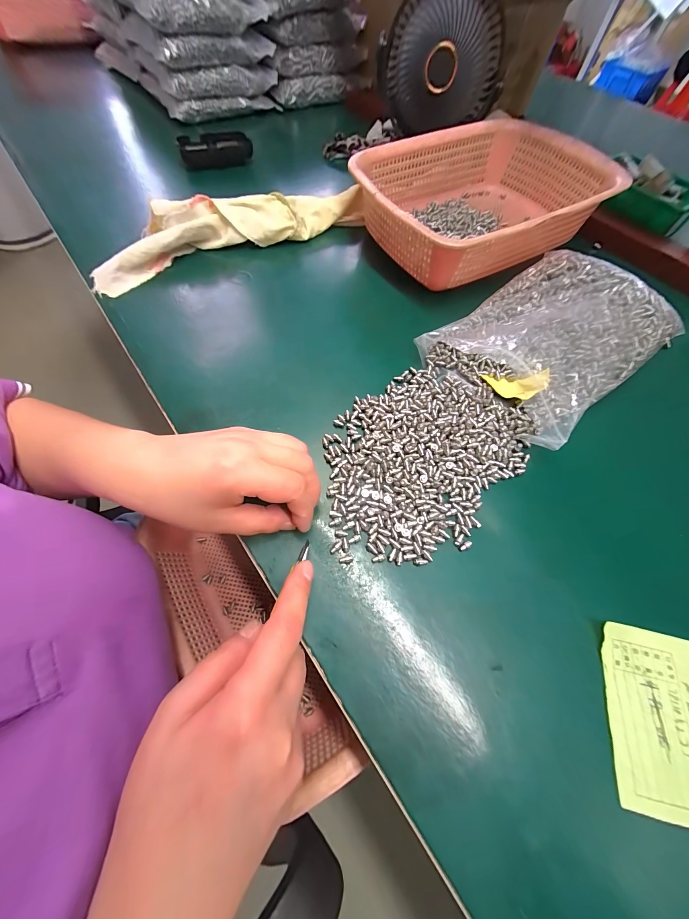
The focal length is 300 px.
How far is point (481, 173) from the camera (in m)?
0.347
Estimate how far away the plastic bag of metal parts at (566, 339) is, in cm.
30.4
